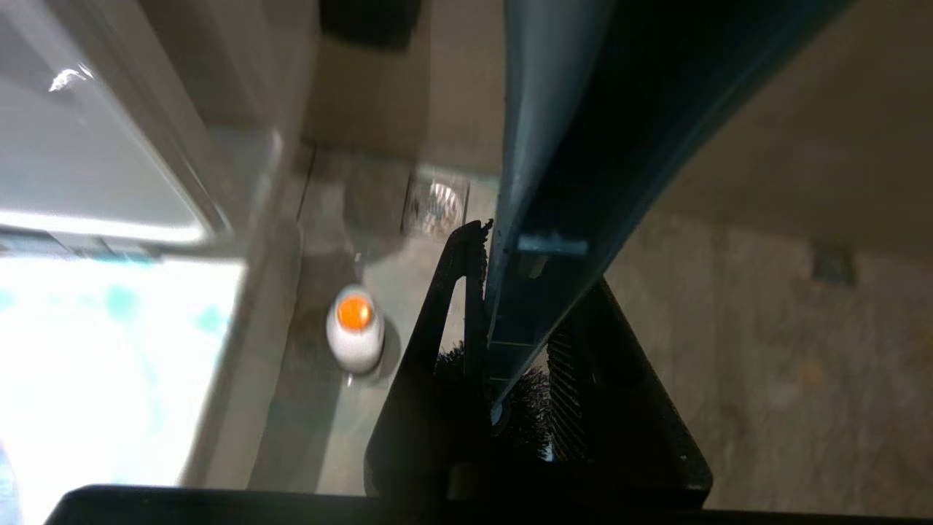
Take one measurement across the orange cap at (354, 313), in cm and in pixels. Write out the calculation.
Physical span ≈ 3.5 cm
Opposite edges: (337, 313), (372, 313)
Span in pixels = 372 − 337 = 35 px
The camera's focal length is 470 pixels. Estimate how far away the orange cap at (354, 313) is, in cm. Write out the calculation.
Distance = focal length × physical span / span in pixels = 470 × 3.5 / 35 = 47.0 cm
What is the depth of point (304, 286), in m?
0.693
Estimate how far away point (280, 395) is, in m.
0.634
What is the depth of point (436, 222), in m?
0.757
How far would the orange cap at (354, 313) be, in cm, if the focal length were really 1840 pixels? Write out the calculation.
Distance = focal length × physical span / span in pixels = 1840 × 3.5 / 35 = 184.0 cm
